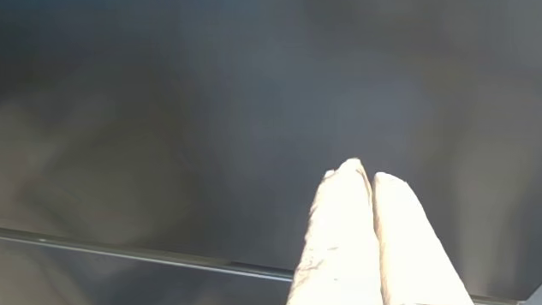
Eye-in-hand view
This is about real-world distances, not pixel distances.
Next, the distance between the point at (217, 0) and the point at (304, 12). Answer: 0.028 m
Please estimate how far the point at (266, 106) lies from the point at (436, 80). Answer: 0.063 m
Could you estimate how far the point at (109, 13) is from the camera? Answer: 0.195 m
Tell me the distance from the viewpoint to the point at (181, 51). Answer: 0.202 m
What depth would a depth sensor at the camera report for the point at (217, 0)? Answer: 0.181 m
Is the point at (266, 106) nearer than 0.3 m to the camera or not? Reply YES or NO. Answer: YES
